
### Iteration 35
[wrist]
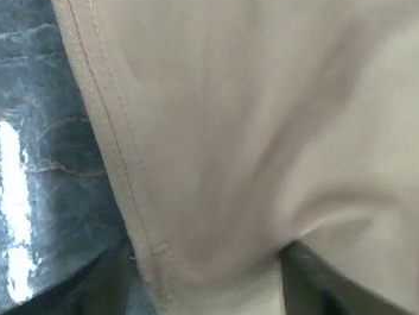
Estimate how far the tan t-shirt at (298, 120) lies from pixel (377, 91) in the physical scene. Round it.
0.03 meters
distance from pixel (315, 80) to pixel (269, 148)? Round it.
0.03 meters
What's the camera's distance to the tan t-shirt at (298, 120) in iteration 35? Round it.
0.15 meters
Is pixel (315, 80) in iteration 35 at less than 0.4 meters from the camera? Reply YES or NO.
YES

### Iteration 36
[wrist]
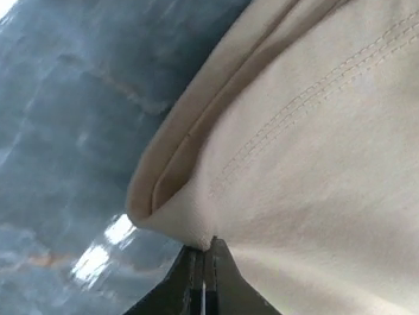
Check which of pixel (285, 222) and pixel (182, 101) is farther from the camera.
Pixel (285, 222)
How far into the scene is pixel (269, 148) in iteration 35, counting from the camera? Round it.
0.15 meters
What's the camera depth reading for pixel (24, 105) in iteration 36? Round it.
0.14 meters

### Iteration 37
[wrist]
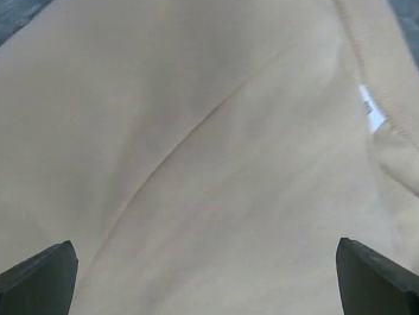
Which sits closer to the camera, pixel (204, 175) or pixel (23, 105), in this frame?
Pixel (23, 105)
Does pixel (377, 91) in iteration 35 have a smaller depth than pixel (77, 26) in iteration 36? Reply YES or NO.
NO
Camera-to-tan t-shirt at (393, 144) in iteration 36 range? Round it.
0.16 meters

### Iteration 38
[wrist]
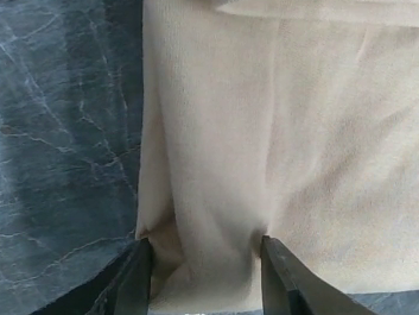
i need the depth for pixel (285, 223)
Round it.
0.16 meters
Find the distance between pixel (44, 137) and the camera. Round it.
0.14 meters
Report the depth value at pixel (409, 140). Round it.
0.17 meters

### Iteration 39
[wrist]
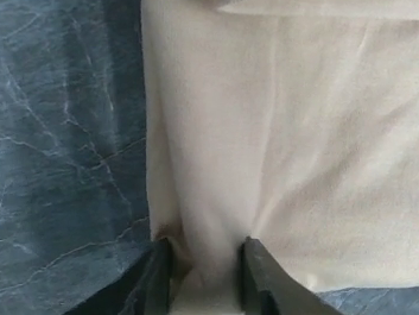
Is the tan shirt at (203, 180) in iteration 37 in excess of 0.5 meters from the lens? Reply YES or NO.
NO

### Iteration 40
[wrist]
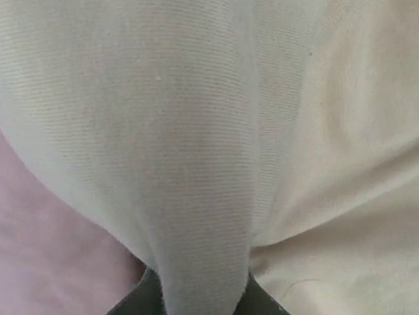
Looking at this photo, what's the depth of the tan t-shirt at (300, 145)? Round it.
0.15 meters
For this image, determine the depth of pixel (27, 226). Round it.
0.20 meters
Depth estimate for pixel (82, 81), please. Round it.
0.09 meters
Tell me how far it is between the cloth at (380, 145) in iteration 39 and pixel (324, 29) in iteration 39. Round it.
0.04 meters
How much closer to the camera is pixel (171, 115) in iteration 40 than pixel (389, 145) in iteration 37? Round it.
0.16 meters
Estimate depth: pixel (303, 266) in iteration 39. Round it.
0.16 meters
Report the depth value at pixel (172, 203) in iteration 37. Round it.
0.21 meters
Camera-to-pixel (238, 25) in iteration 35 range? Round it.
0.15 meters
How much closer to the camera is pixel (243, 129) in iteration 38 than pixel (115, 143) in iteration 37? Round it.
0.05 meters
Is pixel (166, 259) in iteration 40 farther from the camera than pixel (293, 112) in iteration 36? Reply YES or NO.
NO
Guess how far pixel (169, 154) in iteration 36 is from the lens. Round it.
0.15 meters
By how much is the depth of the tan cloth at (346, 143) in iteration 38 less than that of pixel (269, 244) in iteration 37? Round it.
0.06 meters
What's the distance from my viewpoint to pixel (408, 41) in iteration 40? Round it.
0.16 meters
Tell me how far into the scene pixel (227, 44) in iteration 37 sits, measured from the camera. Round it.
0.21 meters
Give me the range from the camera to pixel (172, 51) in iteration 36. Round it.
0.14 meters
